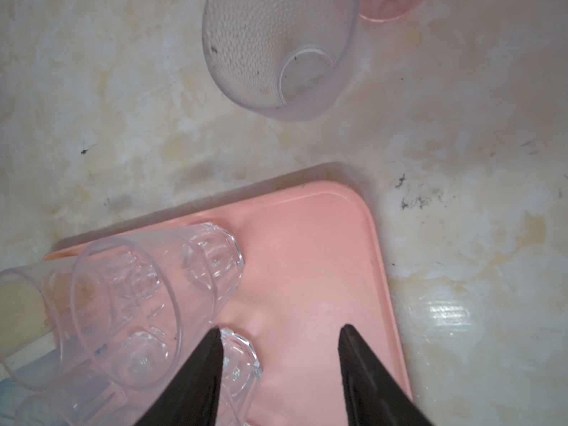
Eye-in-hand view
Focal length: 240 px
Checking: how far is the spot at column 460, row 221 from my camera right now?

16.1 centimeters

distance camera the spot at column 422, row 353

18.0 centimeters

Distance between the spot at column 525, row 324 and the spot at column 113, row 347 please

26.4 centimeters

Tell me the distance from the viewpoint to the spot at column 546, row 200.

14.6 centimeters

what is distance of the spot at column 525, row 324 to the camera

15.9 centimeters

